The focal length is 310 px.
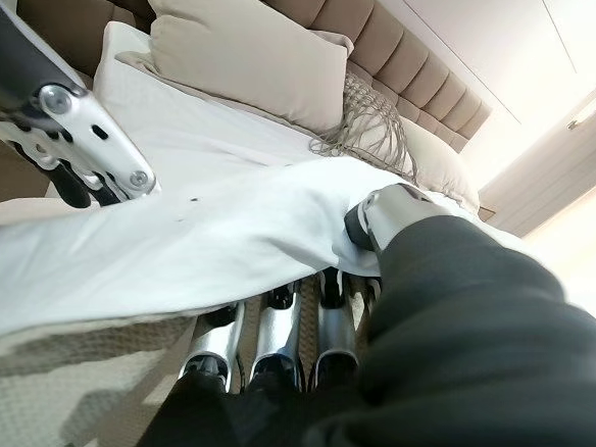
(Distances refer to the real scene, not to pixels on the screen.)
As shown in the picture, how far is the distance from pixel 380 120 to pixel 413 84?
486 millimetres

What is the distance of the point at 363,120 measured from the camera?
102.8 centimetres

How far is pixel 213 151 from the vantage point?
60.0cm

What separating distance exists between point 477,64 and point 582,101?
1078 millimetres

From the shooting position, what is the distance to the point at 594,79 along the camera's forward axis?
2027 millimetres

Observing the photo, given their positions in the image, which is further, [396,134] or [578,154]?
[578,154]

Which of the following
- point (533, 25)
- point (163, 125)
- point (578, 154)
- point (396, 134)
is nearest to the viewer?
point (163, 125)

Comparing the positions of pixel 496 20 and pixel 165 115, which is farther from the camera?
pixel 496 20

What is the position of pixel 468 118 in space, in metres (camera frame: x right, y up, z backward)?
(0.937, 0.573, -1.692)

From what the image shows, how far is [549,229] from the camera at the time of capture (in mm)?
2350

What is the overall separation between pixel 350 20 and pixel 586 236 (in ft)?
7.586

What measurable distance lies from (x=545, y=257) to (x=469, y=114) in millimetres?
1505

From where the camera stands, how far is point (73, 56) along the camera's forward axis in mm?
807

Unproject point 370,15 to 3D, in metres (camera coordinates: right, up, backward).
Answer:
(0.265, 0.750, -1.129)

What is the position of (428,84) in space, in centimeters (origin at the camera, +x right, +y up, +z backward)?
(59.7, 63.8, -142.1)

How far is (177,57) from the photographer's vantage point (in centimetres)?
71.0

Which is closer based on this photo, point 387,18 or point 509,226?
point 387,18

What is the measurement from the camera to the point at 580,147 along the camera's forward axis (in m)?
2.140

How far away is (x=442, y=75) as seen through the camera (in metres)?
1.422

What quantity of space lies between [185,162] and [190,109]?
19.5 centimetres

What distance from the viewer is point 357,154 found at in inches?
40.85

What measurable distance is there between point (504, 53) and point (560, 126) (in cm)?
99.3

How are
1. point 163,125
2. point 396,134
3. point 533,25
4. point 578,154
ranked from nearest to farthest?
1. point 163,125
2. point 396,134
3. point 533,25
4. point 578,154
